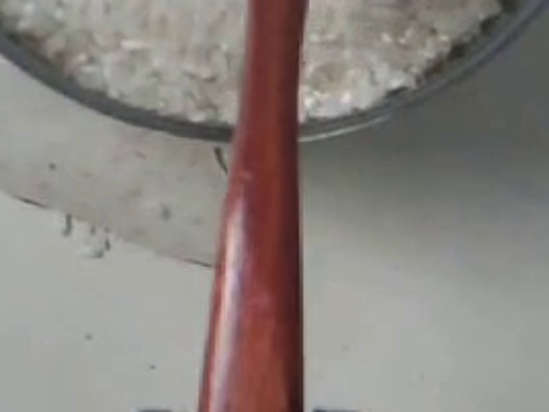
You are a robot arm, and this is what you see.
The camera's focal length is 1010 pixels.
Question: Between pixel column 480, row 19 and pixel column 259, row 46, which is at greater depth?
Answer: pixel column 480, row 19

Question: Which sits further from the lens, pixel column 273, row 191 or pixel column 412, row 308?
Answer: pixel column 412, row 308

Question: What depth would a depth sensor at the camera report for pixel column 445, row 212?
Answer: Close to 24 cm.

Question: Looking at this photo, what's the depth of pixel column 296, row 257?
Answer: Around 12 cm.

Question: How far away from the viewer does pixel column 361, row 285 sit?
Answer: It's about 24 cm away.

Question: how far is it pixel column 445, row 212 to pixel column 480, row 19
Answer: Close to 7 cm.

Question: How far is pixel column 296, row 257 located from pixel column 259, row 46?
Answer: Roughly 3 cm.

